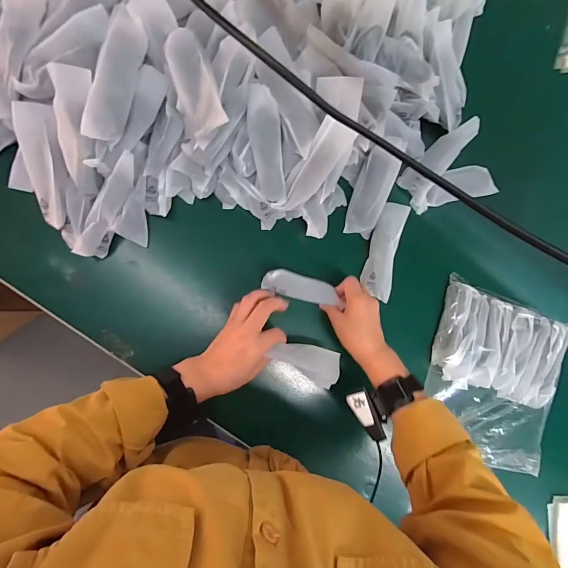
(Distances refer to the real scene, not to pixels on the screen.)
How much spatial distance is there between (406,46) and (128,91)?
389mm

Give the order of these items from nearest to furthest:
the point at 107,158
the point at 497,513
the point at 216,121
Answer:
1. the point at 497,513
2. the point at 216,121
3. the point at 107,158

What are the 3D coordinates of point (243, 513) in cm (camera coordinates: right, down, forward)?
(-2.6, 15.0, 21.8)

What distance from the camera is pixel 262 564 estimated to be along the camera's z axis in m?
0.19

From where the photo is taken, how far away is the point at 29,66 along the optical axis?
42.8 centimetres

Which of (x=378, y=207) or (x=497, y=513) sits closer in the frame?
(x=497, y=513)

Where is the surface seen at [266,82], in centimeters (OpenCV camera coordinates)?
(-2.2, -26.1, 45.1)

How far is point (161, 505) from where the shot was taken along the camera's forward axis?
21.2 cm

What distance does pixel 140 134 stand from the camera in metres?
0.46

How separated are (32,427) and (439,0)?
771 mm

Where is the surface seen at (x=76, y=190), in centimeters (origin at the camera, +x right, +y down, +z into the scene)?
(-28.3, -12.7, 47.2)

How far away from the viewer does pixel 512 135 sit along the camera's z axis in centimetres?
74.5

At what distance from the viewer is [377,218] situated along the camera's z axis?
54.7cm

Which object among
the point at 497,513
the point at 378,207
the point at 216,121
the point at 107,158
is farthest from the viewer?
the point at 378,207

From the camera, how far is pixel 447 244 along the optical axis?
0.63 meters

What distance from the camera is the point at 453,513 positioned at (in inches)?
12.25

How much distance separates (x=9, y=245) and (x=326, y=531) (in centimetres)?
52.1

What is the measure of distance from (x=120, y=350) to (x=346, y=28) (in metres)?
0.54

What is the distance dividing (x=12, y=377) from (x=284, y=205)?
1243mm

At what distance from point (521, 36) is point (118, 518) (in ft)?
3.34

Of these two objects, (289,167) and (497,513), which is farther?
(289,167)

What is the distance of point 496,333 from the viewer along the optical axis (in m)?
0.55
